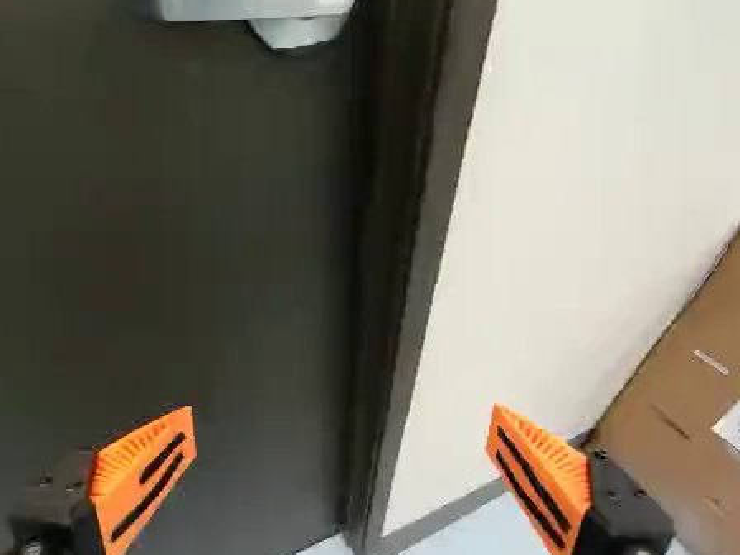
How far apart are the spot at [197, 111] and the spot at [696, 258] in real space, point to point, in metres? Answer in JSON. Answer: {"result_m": 0.818}
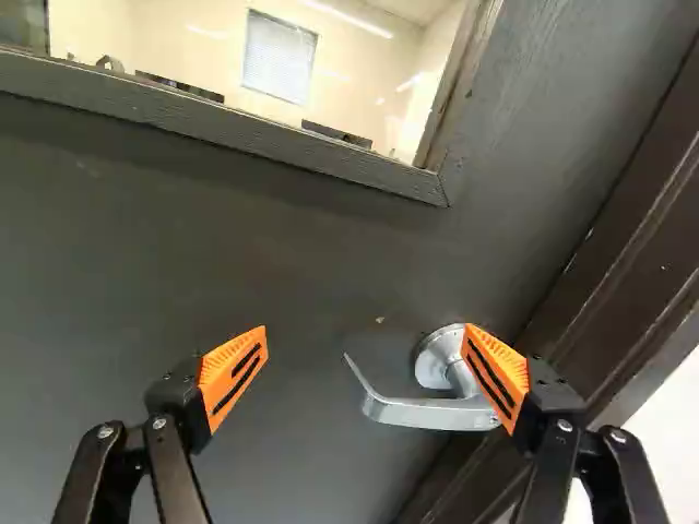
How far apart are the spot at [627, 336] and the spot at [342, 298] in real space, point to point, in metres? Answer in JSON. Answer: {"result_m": 0.216}
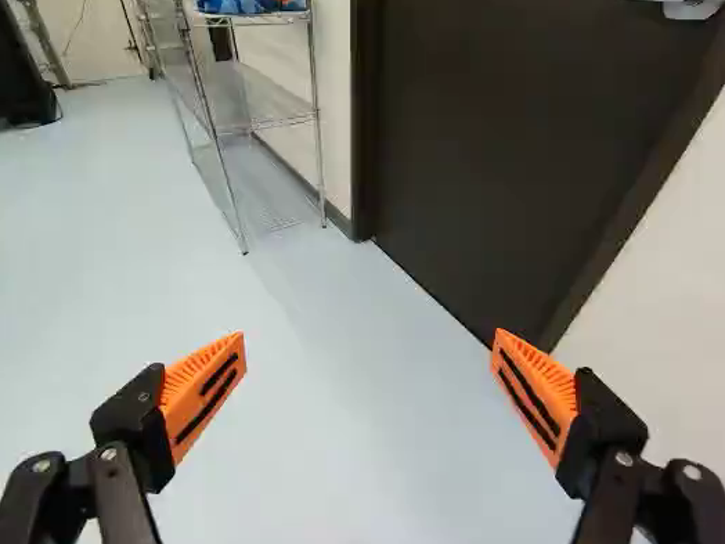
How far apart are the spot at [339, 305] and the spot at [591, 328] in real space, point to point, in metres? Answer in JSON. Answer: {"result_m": 0.816}
